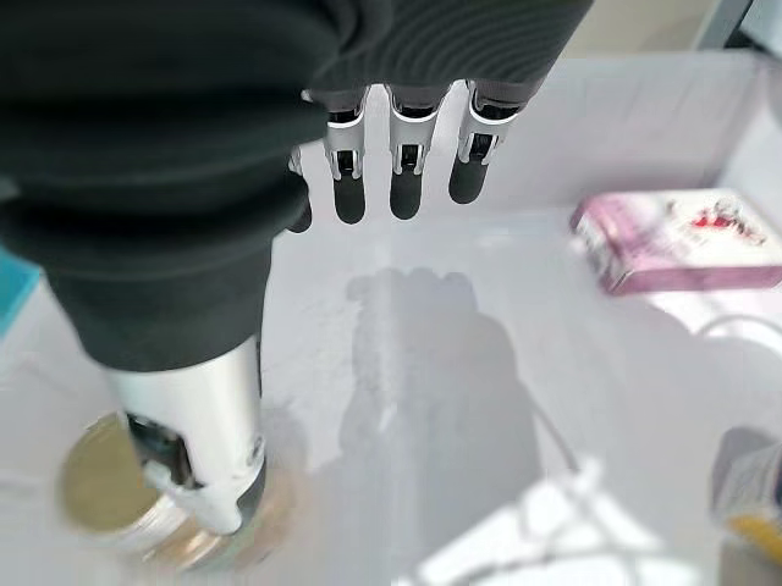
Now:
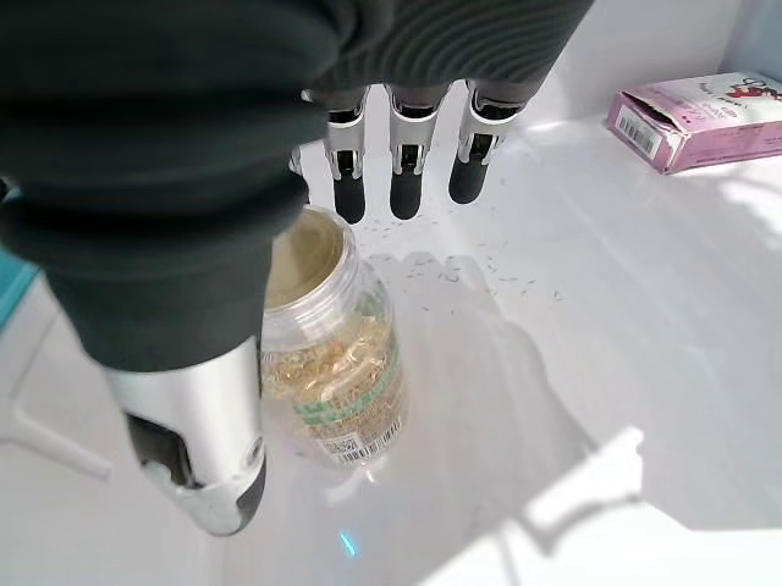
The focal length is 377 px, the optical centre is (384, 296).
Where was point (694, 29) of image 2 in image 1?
[673, 146]
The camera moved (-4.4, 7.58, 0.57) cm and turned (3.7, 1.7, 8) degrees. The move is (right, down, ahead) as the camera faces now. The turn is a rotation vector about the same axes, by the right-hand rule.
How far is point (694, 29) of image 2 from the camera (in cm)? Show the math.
Same point in image 1: (673, 146)
Lens distortion: small
Without the rotation = (673, 146) rotated by (-3.7, -1.7, -8) degrees = (628, 140)
Parallax in y = 140 − 29 = 111 px
Pixels from centre = 140 − 296 = -156 px
Depth = (focal length × move down − pixels from centre × move ahead) / parallax = (377 × 7.58 − (-156) × 0.57) / 111 = (2857.66 − (-88.92)) / 111 = 2946.58 / 111 = 26.5 cm
